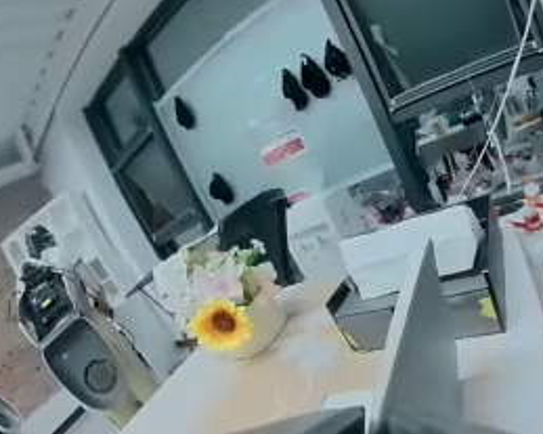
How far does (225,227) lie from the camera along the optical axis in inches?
34.33

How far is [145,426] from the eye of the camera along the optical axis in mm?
531

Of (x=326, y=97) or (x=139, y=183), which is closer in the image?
(x=326, y=97)

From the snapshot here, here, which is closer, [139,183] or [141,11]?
[141,11]

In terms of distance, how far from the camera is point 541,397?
163 millimetres

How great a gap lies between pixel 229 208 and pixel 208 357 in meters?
2.064

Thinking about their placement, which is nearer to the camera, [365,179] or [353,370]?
[353,370]

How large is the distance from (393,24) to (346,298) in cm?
178.2

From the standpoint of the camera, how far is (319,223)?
1.455 meters

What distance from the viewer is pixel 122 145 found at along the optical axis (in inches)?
130.11

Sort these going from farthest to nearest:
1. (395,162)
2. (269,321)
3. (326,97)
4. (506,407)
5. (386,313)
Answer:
(326,97), (395,162), (269,321), (386,313), (506,407)

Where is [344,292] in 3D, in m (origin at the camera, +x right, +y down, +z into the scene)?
(0.095, 0.101, 0.411)

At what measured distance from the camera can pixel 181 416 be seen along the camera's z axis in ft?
1.635

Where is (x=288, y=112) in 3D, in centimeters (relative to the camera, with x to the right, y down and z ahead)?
(6.4, -48.9, 149.5)

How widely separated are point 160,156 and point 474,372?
301.7 cm

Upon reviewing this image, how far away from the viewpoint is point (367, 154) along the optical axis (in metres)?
1.860

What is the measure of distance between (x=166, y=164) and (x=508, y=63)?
266.8cm

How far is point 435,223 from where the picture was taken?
0.304m

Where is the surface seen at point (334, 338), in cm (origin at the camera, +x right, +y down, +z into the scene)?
(8.8, 18.4, 45.4)

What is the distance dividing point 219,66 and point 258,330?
2.149 meters

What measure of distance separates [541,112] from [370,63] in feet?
3.338

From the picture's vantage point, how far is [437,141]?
1.639 m

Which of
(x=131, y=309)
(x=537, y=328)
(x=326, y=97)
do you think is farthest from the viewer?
(x=131, y=309)
